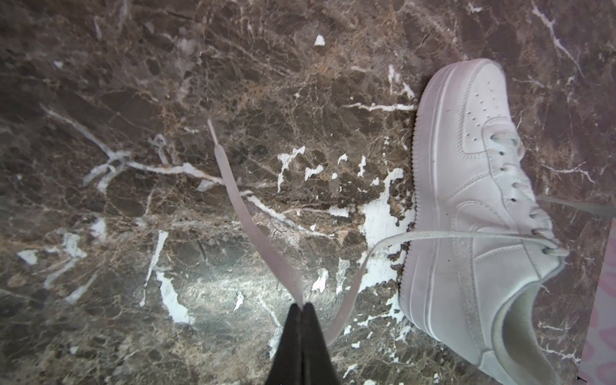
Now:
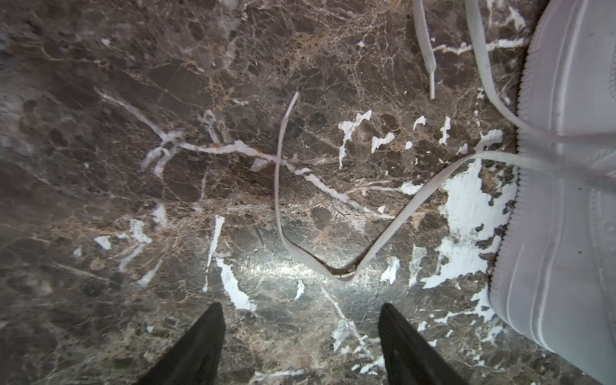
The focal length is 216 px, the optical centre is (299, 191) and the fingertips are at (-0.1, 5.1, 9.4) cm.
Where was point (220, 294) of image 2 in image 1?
[158, 308]
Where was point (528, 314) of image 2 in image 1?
[422, 311]
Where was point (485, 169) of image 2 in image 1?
[392, 197]
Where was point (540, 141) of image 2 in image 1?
[425, 178]
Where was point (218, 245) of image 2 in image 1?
[159, 259]
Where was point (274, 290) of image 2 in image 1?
[214, 302]
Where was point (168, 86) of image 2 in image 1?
[121, 110]
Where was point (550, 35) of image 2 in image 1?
[427, 106]
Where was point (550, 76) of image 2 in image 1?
[428, 134]
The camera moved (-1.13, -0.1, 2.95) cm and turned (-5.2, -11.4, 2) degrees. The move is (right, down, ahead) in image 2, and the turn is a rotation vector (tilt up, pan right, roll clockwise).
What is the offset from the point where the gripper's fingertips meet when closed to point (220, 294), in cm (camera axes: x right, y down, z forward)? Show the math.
Same point in image 1: (158, 308)
Lens distortion: small
With the camera's turn undone = (158, 308) rotated by (5.2, 11.4, -2) degrees = (220, 278)
Disparity in y = 278 - 294 = -16 px
Pixels from centre = 278 - 191 = 87 px
Depth = (focal length * move down - pixels from centre * move ahead) / disparity = (216 * (-0.1) - 87 * 2.95) / (-16) = (-21.6 - 256.65) / (-16) = -278.25 / (-16) = 17.4 cm
Right of the camera: about -6.3 cm
Down from the camera: about 7.7 cm
From the fingertips = (right, down, depth) - fingertips = (-6.3, 7.7, 17.4) - (-0.1, 5.1, 9.4) = (-6.2, 2.6, 8.0) cm
Is that point where the fingertips would close? no
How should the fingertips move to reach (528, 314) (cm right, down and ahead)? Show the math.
Same point in image 1: (422, 311)
Lens distortion: small
With the camera's turn undone = (422, 311) rotated by (5.2, 11.4, -2) degrees = (483, 296)
Disparity in x = 483 - 528 = -45 px
Pixels from centre = 483 - 299 = 184 px
Depth = (focal length * move right - pixels from centre * move ahead) / disparity = (216 * (-1.13) - 184 * 2.95) / (-45) = (-244.08 - 542.8) / (-45) = -786.88 / (-45) = 17.5 cm
Right of the camera: about 18.7 cm
Down from the camera: about 9.3 cm
From the fingertips = (right, down, depth) - fingertips = (18.7, 9.3, 17.5) - (-0.1, 5.1, 9.4) = (18.8, 4.2, 8.1) cm
Is that point where the fingertips would close? no
